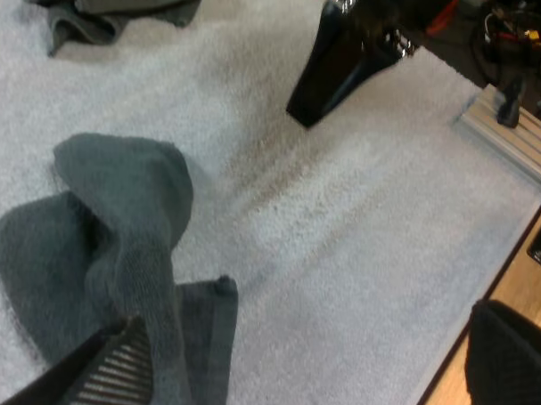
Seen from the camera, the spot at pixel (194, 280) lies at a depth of 41.1 centimeters.
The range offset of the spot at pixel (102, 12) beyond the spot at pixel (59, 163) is 6.7 centimeters.
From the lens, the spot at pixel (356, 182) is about 50.4 centimeters away.
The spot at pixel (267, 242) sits 44.5 centimeters from the camera.
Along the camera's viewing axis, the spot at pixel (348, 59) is 32.5 centimeters out.
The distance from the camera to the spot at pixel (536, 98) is 115.7 centimeters.
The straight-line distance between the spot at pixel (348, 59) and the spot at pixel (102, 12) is 27.5 centimeters.
